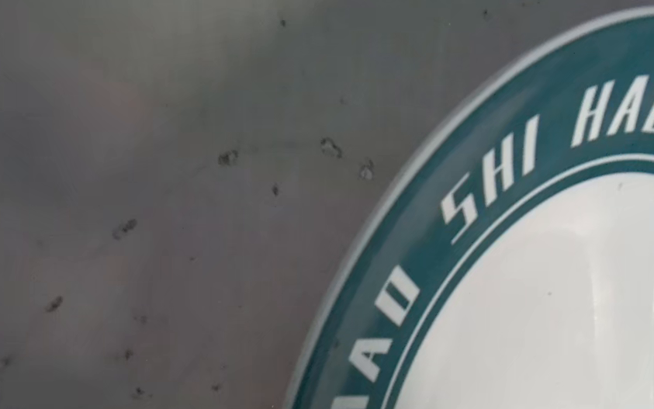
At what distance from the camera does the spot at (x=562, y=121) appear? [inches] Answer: 3.8 in.
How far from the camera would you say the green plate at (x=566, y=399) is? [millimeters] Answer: 124 mm.
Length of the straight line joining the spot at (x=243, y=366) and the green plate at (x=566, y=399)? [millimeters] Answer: 83 mm.
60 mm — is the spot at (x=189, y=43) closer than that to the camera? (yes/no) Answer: No.
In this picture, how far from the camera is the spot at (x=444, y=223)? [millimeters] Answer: 89 mm.
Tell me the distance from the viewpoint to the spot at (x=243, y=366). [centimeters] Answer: 10.7 cm.
